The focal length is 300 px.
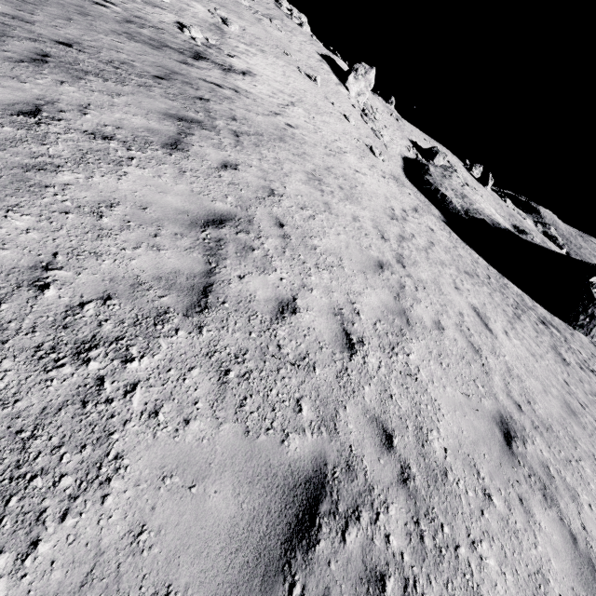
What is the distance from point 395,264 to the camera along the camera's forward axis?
26.5 feet

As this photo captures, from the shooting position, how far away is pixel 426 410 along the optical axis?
4176 mm

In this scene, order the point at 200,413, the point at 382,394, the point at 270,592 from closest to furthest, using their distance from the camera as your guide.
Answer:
the point at 270,592 → the point at 200,413 → the point at 382,394

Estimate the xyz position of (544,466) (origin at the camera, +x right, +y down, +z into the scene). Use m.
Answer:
(3.91, 2.67, 4.73)

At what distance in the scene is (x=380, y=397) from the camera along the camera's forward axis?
3.87 meters

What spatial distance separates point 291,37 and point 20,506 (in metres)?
39.0

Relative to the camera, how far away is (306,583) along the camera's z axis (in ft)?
6.95

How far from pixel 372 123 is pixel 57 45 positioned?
2904 centimetres

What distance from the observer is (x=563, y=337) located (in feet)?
56.4

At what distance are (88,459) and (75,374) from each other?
682mm

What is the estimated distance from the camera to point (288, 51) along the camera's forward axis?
85.7 ft

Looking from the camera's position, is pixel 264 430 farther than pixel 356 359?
No

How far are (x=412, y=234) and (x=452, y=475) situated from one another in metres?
10.4

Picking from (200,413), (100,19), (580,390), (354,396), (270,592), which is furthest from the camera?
(100,19)

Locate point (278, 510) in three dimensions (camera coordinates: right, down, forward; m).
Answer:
(-0.15, 1.69, 2.37)

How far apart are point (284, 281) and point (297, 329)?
0.93m

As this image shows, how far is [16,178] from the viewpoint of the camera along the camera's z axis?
3.46 metres

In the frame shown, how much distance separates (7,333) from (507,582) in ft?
16.3

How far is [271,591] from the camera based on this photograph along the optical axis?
2000 millimetres

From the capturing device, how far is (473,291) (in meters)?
11.2

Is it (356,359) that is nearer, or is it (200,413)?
(200,413)

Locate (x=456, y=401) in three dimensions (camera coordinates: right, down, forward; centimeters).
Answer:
(254, 166, 477)

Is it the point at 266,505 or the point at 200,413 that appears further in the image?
the point at 200,413
